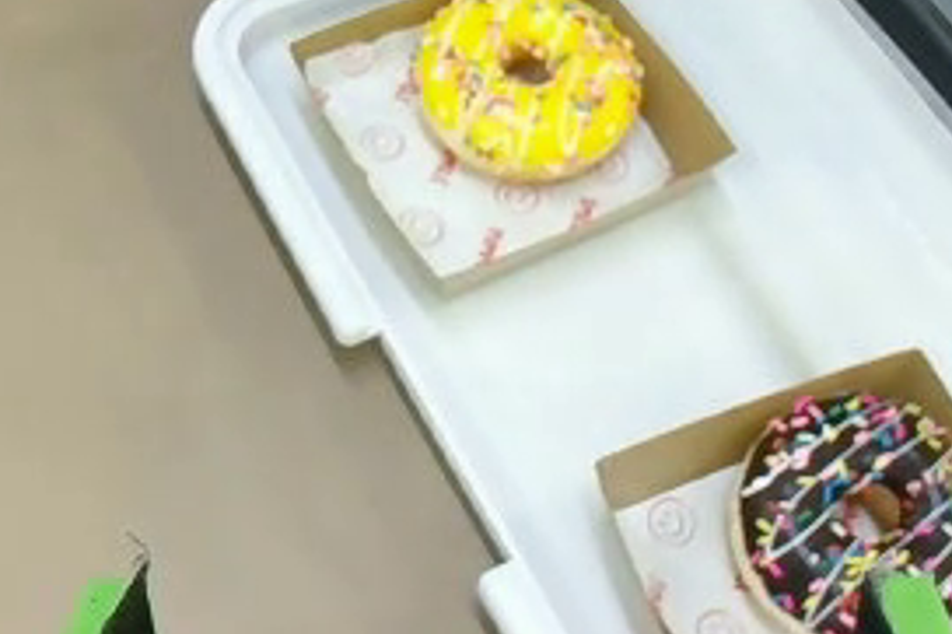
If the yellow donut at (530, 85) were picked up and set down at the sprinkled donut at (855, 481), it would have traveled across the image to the right.
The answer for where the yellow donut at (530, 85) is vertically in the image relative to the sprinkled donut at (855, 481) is up.
